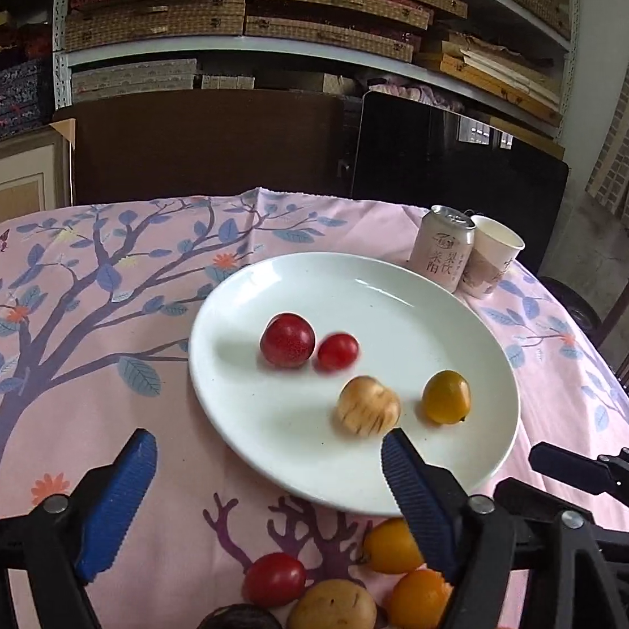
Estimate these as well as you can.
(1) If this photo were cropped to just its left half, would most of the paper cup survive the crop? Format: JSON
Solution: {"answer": "no"}
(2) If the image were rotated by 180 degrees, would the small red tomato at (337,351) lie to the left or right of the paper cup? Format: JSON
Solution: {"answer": "right"}
